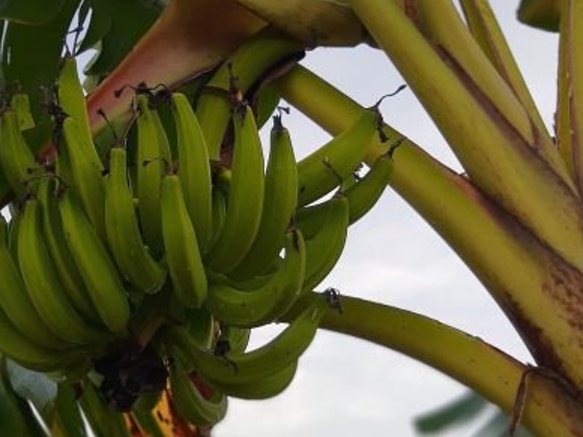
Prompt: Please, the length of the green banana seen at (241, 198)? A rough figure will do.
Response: 161 mm

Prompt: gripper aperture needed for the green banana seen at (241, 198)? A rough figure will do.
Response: 33 mm

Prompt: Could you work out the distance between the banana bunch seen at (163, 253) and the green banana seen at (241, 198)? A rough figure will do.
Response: 95 mm

